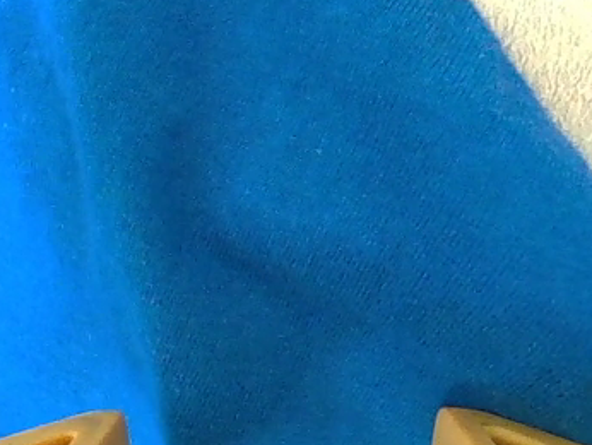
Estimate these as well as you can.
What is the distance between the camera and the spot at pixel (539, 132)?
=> 3.2 inches
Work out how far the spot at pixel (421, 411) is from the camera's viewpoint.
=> 3.7 inches
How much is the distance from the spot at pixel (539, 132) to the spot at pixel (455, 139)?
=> 0.4 inches
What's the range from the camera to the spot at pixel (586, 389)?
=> 3.3 inches
